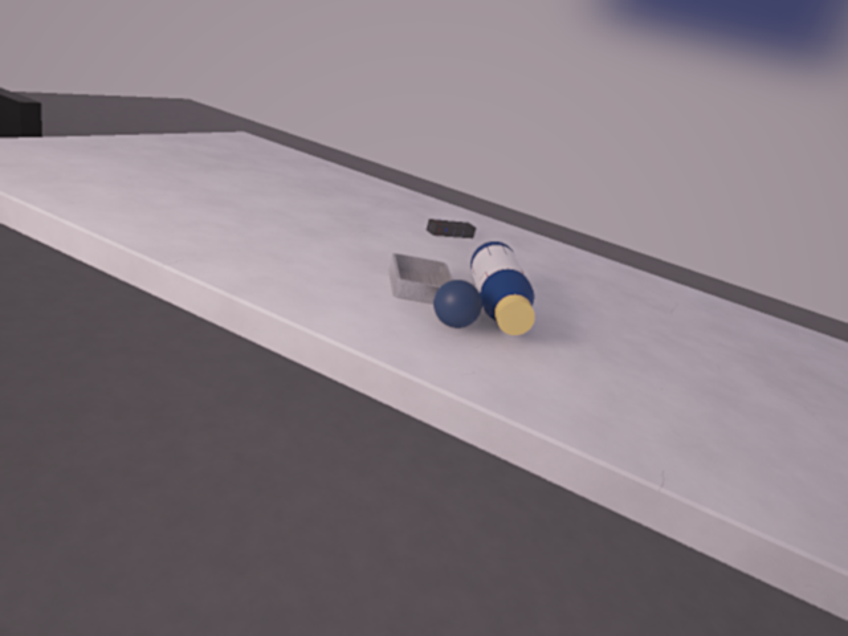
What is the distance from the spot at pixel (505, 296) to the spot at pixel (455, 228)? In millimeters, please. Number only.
253
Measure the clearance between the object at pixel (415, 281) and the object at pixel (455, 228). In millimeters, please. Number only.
138
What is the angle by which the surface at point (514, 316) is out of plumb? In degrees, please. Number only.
0
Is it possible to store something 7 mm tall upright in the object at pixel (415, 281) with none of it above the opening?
yes
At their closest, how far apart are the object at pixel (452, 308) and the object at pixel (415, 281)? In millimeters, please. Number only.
17
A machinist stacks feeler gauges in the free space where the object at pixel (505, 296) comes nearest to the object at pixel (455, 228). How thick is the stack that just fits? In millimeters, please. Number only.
128
